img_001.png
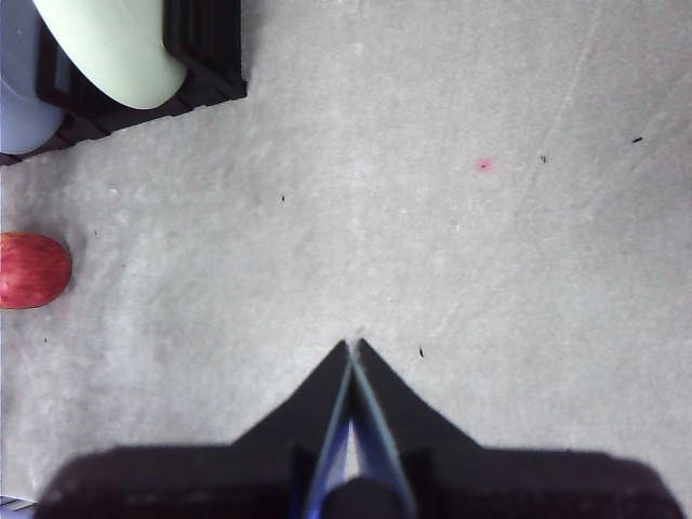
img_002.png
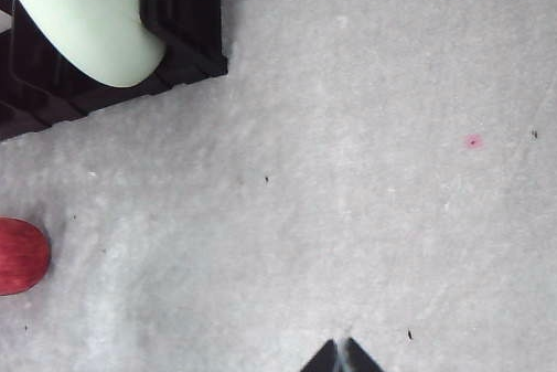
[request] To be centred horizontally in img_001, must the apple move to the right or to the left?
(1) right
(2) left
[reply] 1
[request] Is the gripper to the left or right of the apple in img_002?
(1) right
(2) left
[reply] 1
